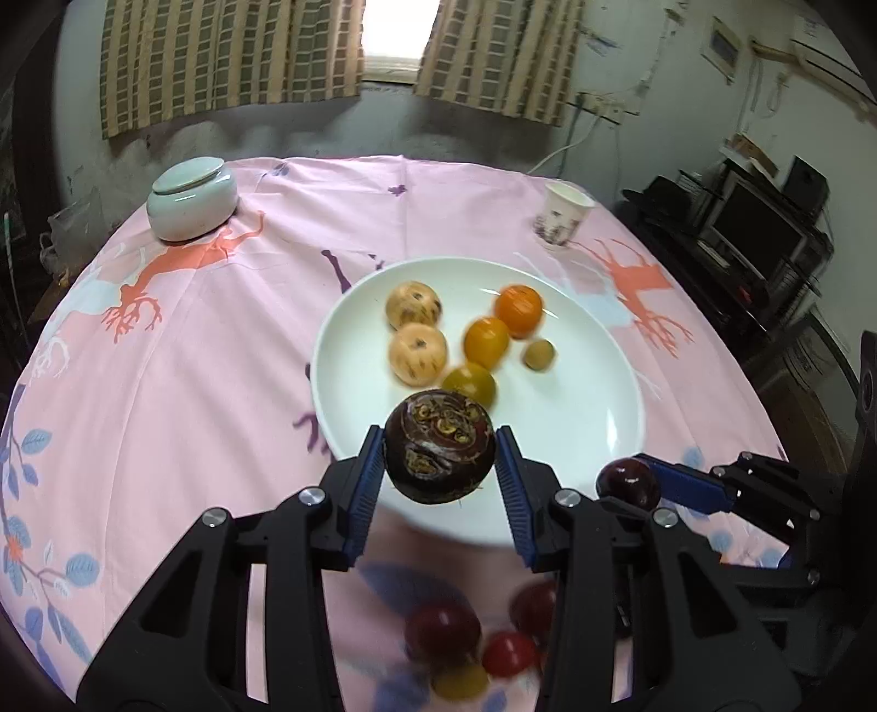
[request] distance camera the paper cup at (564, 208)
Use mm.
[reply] About 385 mm
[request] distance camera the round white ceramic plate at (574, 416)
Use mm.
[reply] About 251 mm
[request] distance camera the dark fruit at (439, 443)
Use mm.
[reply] About 106 mm
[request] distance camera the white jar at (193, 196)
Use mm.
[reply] About 299 mm
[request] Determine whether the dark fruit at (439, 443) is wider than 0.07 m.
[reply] No
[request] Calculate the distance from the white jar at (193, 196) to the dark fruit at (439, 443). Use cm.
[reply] About 41.6 cm
